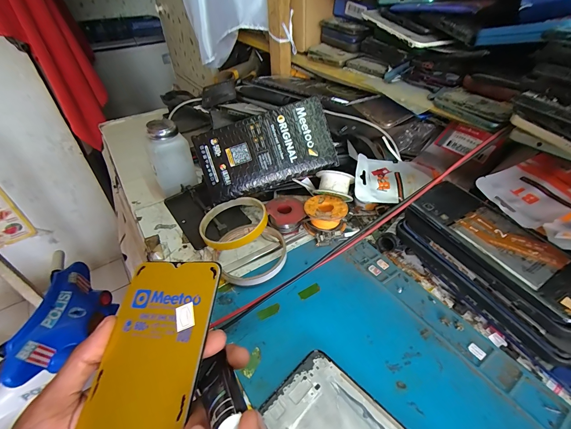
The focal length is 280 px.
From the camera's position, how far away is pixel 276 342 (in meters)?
0.26

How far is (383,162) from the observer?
38.5cm

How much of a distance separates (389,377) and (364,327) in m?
0.04

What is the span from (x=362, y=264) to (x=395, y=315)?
6.6 centimetres

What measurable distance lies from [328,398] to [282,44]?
476 millimetres

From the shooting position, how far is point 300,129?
0.36 m

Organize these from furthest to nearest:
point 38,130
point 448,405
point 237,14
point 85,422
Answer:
point 38,130, point 237,14, point 448,405, point 85,422

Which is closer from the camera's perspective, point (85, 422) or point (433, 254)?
point (85, 422)

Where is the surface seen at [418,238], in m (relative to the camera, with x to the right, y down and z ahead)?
(0.141, 0.026, 0.299)

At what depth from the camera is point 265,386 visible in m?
0.23

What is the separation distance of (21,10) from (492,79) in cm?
168.8

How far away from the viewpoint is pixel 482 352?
0.25 metres

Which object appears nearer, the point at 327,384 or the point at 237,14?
the point at 327,384

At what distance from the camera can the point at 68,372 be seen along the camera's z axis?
0.557 ft

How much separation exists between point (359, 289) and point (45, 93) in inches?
55.41

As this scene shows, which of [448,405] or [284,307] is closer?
[448,405]

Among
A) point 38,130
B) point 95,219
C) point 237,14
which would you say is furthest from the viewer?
point 95,219

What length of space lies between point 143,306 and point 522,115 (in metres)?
0.32

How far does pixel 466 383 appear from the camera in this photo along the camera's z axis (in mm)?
228

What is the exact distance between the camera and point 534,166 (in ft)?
1.05

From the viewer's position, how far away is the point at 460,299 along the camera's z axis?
28.5cm

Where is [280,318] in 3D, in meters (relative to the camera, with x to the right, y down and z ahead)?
(-0.005, 0.101, 0.274)

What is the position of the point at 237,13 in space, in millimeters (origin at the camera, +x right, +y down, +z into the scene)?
(-75, -315, 442)
